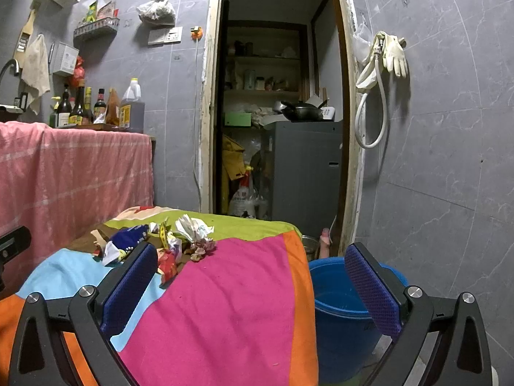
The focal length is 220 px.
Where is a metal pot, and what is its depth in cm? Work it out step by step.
Position in the image: (302, 112)
Edges: (281, 111), (321, 111)
Size in the image = 321 - 281 = 40 px
Actual size ~ 29.4 cm
Depth = focal length * actual size / size in the image = 220 * 29.4 / 40 = 161.7 cm
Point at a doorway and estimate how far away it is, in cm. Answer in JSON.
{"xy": [274, 36], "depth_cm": 208.9}
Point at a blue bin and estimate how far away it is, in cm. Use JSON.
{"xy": [346, 334], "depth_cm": 32.7}
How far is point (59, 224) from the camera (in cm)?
34.4
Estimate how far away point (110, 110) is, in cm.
76.9
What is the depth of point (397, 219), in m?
0.808
